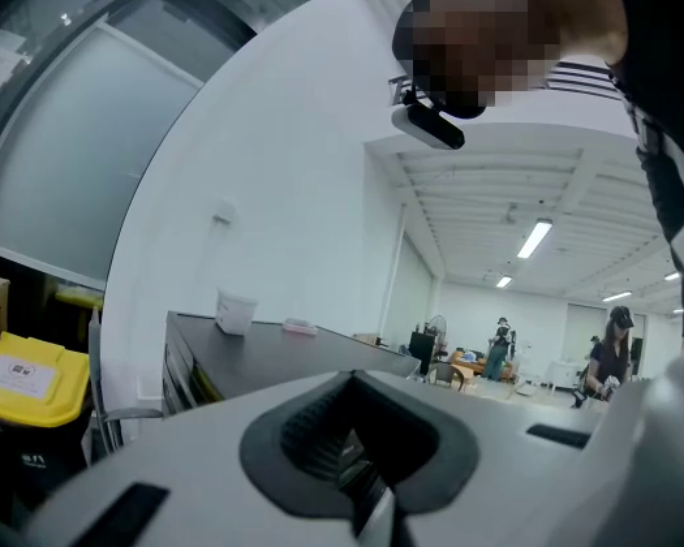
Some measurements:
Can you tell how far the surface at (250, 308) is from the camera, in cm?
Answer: 38.8 cm
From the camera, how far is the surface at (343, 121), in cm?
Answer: 120.9 cm
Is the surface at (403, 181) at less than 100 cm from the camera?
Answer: nope
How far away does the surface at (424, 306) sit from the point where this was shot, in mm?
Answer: 4492 mm
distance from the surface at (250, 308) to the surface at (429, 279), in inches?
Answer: 188.6 in
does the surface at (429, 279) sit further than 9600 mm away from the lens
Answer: nope
